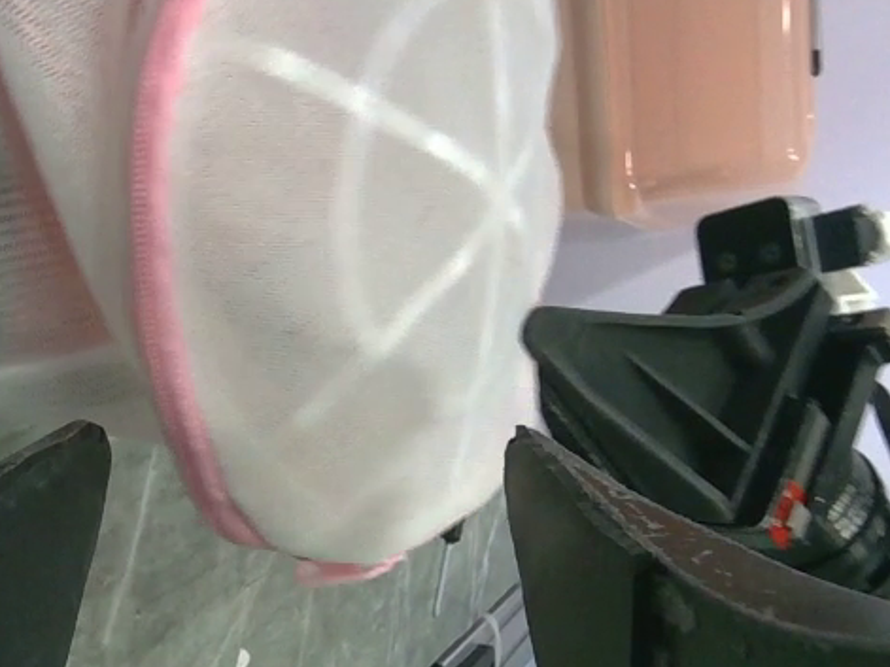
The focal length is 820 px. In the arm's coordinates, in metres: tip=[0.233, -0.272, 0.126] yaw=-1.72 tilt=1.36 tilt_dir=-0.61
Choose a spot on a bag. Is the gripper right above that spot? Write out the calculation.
Bag: pixel (140, 116)
Spot straight below the gripper: (302, 439)
Error right in the image ≈ -0.043 m
Error up in the image ≈ 0.046 m
Image right, in the arm's axes = (cos(yaw), sin(yaw)) = (cos(-1.72), sin(-1.72)) = (-0.149, -0.989)
Image up, in the arm's axes = (-sin(yaw), cos(yaw)) = (0.989, -0.149)
Move = error right · image right + error up · image up = -0.043 · (-0.149, -0.989) + 0.046 · (0.989, -0.149) = (0.052, 0.036) m
New position = tip + move = (0.233, -0.272) + (0.052, 0.036) = (0.285, -0.236) m
Length of the move = √(0.052² + 0.036²) = 0.063 m
Lined up (within 0.02 m)? 0.063 ≥ 0.02, so no
